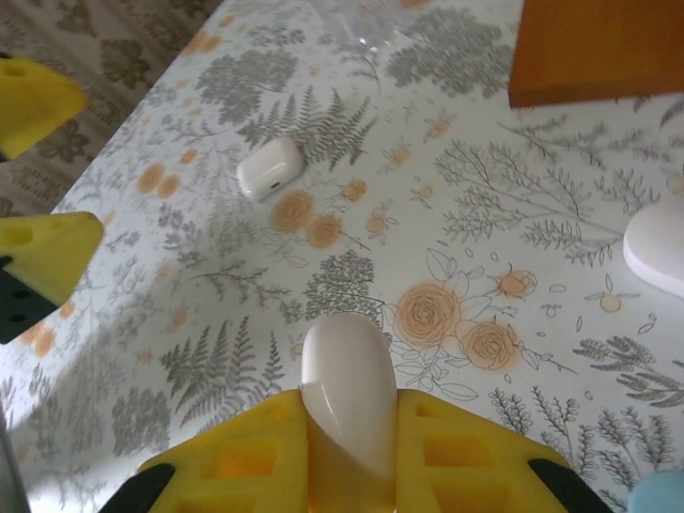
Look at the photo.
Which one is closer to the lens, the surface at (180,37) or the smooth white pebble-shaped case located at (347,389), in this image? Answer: The smooth white pebble-shaped case located at (347,389)
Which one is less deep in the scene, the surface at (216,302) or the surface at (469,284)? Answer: The surface at (469,284)
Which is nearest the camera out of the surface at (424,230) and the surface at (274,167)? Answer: The surface at (424,230)
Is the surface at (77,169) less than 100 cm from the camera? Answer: Yes
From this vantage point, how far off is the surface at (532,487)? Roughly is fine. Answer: 6 cm
